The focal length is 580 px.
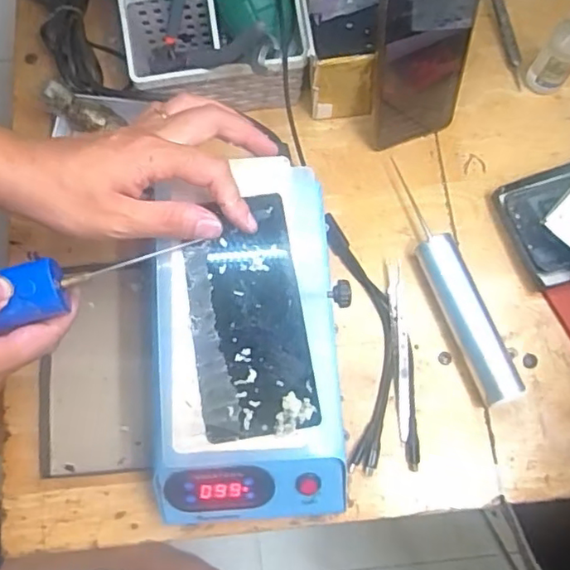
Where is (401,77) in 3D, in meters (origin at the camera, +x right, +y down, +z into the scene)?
(0.094, -0.168, 0.468)

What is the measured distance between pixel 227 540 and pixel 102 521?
2.240 feet

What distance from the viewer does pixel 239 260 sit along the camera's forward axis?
369mm

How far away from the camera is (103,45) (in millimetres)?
569

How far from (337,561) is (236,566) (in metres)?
0.18

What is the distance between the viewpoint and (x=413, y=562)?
40.69 inches

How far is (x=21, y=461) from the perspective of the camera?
46.8 centimetres

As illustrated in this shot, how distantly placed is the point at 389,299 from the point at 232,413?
202 millimetres

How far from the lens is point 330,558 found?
1056 millimetres

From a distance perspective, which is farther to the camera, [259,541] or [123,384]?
[259,541]

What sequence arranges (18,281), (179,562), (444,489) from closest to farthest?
1. (18,281)
2. (444,489)
3. (179,562)

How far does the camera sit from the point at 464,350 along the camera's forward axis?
469 millimetres

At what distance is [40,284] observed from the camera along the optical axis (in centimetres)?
34.3

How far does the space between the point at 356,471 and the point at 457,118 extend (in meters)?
0.33

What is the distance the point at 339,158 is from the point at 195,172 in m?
0.22

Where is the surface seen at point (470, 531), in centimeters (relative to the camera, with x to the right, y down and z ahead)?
(32.4, 43.1, 101.2)

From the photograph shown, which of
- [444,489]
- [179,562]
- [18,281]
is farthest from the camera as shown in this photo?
[179,562]

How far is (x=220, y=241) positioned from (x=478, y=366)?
9.10 inches

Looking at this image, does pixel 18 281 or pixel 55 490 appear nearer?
pixel 18 281

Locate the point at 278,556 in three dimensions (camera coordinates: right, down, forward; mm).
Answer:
(-11, 499, 1063)

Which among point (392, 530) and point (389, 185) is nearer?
point (389, 185)

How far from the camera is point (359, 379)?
0.48 metres

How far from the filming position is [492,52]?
0.56 meters
